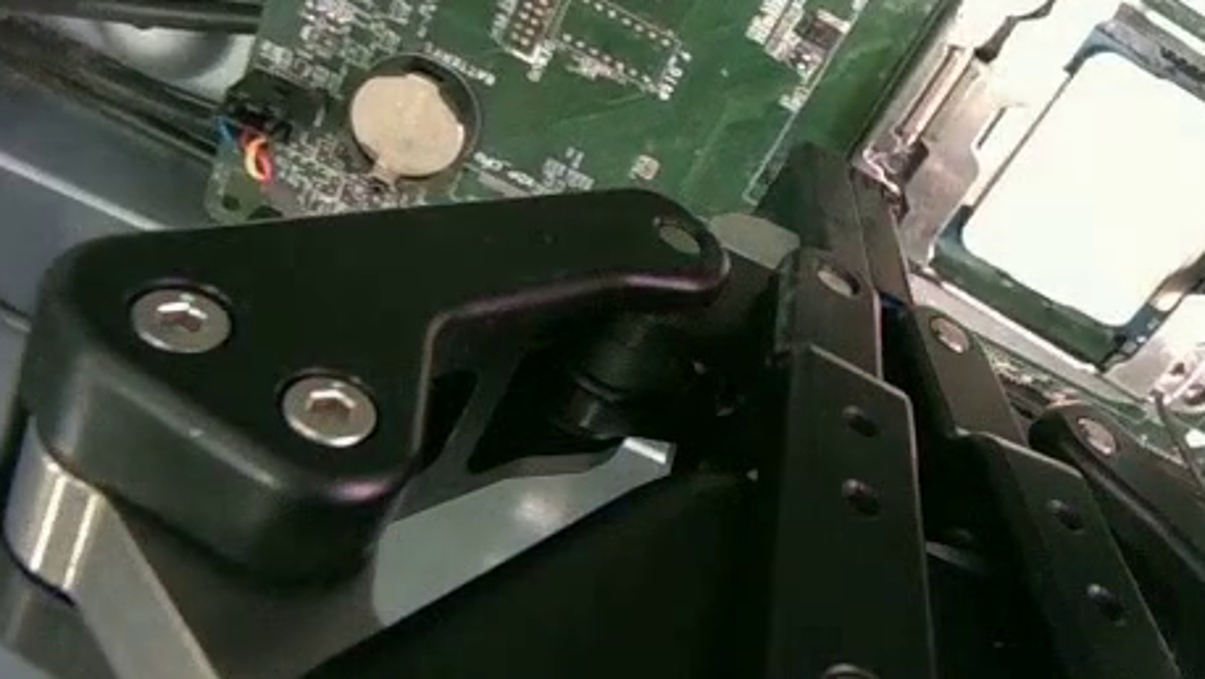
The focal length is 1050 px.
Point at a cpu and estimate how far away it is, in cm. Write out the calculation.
Location: (1116, 175)
Edges: (1042, 293), (1187, 89)
Size in the image = sqrt((1187 - 1042)^2 + (293 - 89)^2) = 250 px
True size: about 4.4 cm
Distance from the camera = focal length * true size / size in the image = 1050 * 4.4 / 250 = 18.5 cm
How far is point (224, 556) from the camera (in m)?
0.069
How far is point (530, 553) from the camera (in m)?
0.076
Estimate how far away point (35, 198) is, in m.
0.184
